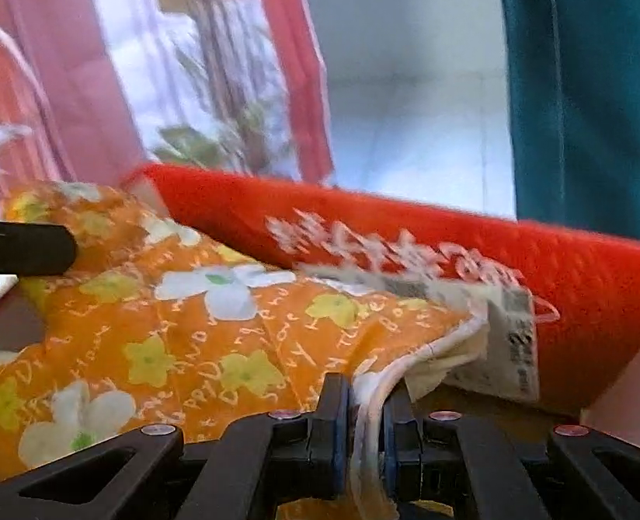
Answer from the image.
Estimate the camera's range to the point at (x=381, y=221).
26.0 centimeters.
How far back from the lens is the point at (x=463, y=113)?
164.0 centimeters.
Out of the point at (x=425, y=228) and the point at (x=417, y=493), which is closer in?
The point at (x=417, y=493).
Farther one, the point at (x=447, y=491) or the point at (x=567, y=85)?
The point at (x=567, y=85).
Estimate the distance that separates the point at (x=463, y=113) and the point at (x=425, y=228).
149.9 centimeters.
Tell me how far into the scene the point at (x=208, y=188) sits, measured from the camera.
31.1 centimeters.
If you stretched a string from the point at (x=567, y=85) straight to the point at (x=381, y=221), how long would it be?
14.2 centimeters.
